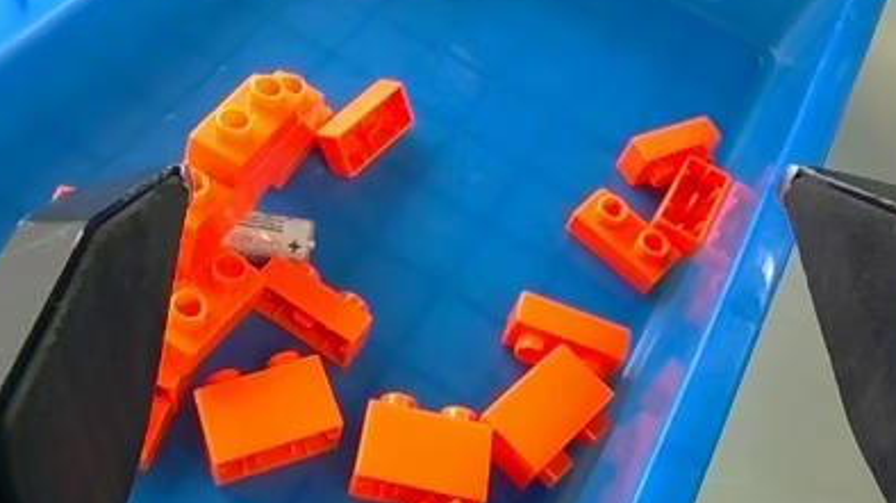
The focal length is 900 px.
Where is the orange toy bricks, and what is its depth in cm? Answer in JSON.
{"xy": [424, 451], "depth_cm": 19.3}
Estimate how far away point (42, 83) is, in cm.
25.2
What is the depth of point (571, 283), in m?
0.241
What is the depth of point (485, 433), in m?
0.198
